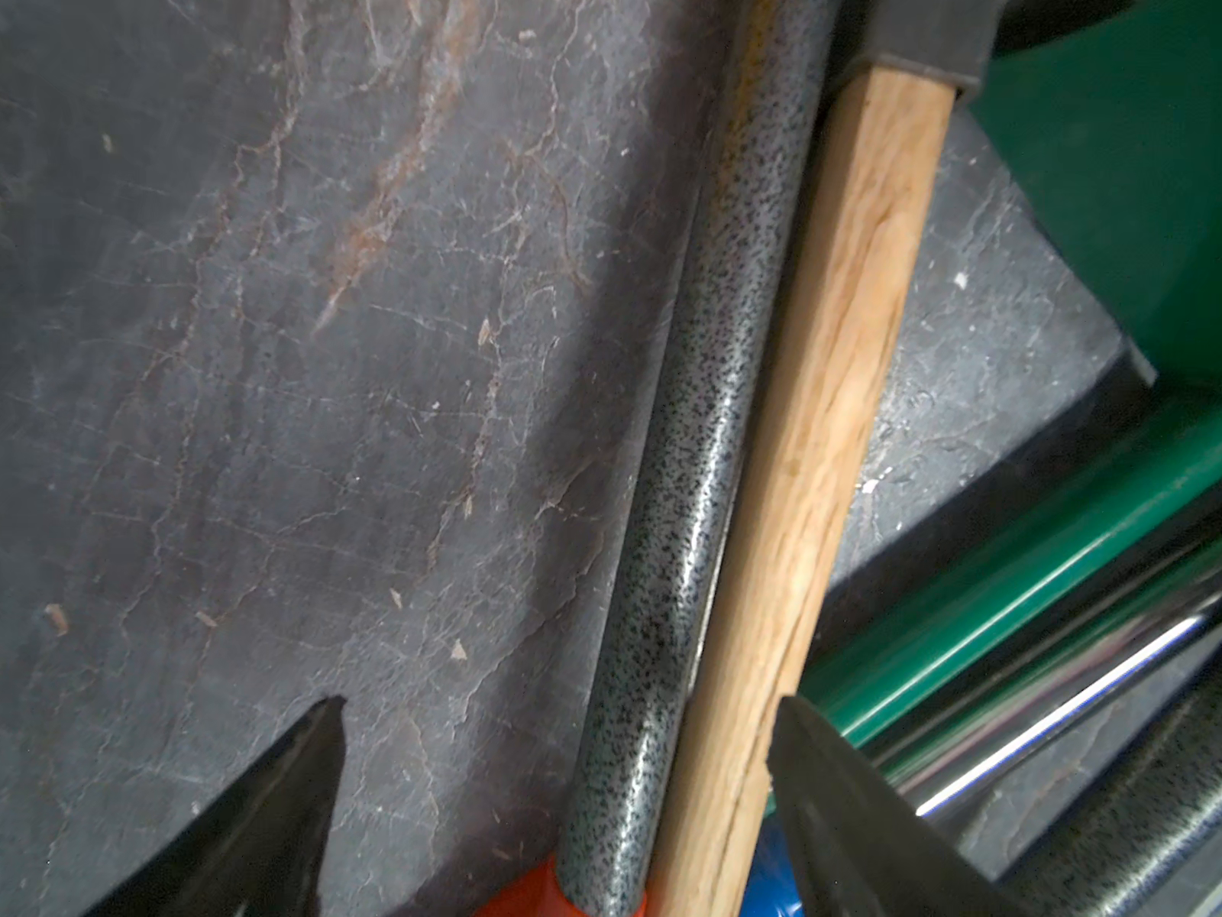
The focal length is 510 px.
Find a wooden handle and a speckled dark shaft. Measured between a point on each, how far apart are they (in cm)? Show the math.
Wooden handle: pixel (893, 109), depth ≈ 11.9 cm
Speckled dark shaft: pixel (776, 74), depth ≈ 11.8 cm
Gap across the image ≈ 2.9 cm
Depth gap = 11.9 - 11.8 = 0.1 cm
Straight-line distance = √(gap across the image² + depth gap²) = √(2.9² + 0.1²) = 2.9 cm
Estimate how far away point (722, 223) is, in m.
0.121
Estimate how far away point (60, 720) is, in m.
0.146
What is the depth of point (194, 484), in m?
0.142
